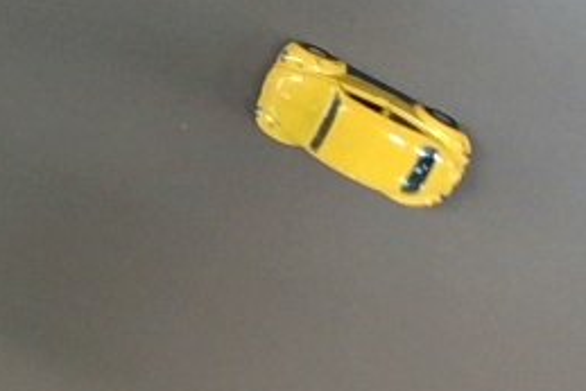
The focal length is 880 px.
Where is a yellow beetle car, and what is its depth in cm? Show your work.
Location: (376, 136)
Endpoints: (265, 77), (460, 178)
Apparent size = √((460 − 265)² + (178 − 77)²) = 220 px
Real size ≈ 10.3 cm
Distance = focal length × real size ÷ apparent size = 880 × 10.3 ÷ 220 = 41.2 cm
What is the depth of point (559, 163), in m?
0.432
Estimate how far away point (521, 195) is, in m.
0.439
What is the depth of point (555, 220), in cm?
44.1
